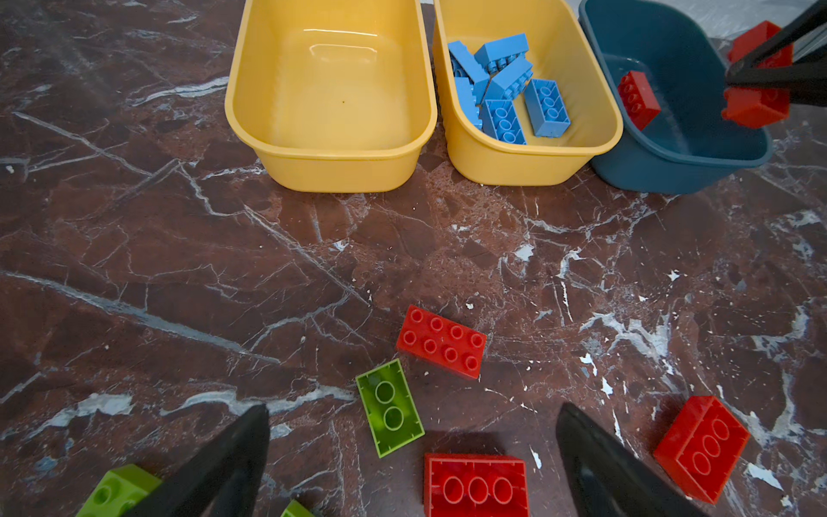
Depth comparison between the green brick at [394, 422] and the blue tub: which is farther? The blue tub.
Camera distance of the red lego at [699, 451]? Approximately 8.3 in.
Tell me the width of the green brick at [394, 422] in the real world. Probably around 1.2 in.
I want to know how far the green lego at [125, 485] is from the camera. I'd say 6.4 in.
